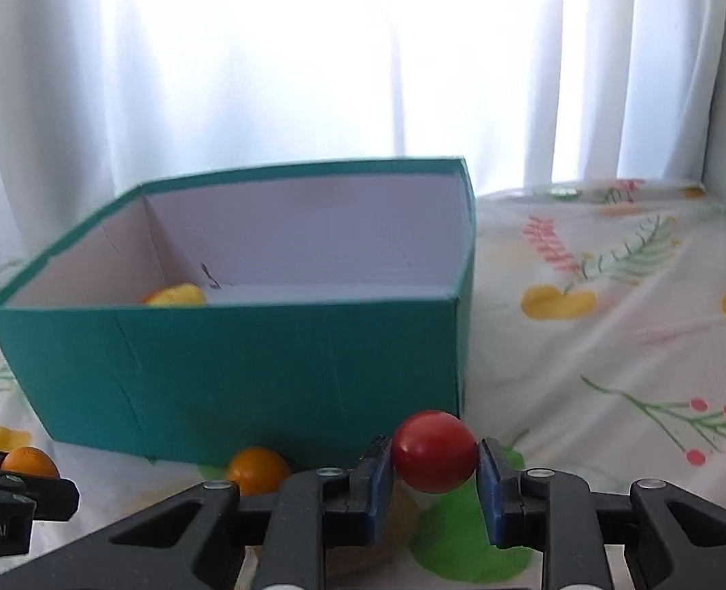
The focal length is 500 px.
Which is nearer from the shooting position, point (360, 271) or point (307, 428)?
point (307, 428)

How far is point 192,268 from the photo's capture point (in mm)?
458

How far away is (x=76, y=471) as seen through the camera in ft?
0.907

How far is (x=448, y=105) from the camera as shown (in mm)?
518

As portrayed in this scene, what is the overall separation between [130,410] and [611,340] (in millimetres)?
316

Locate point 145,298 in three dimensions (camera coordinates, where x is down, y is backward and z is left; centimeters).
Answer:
(0.0, -43.8, 20.2)

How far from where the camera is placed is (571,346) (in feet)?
1.078

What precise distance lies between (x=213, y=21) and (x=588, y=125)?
0.429m

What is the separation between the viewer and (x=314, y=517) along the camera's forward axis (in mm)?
78

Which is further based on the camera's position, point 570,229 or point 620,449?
point 570,229

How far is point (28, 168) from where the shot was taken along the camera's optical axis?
0.476 m

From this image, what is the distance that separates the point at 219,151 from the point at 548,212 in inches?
14.29

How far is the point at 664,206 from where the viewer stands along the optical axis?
515 millimetres

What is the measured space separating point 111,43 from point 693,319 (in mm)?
586

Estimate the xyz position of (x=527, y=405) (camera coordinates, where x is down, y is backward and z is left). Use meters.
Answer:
(0.066, -0.286, -0.098)

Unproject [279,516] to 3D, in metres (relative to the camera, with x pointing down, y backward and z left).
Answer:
(0.036, -0.078, 0.015)

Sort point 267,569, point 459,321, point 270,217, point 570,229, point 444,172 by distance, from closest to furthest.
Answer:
point 267,569
point 459,321
point 444,172
point 270,217
point 570,229

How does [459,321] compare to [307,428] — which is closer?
[459,321]

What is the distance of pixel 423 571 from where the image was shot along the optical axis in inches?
8.00

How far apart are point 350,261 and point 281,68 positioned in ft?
0.743

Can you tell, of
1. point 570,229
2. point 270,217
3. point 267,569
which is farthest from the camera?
point 570,229

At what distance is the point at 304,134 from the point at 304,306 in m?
0.370

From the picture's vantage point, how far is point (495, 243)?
473 millimetres
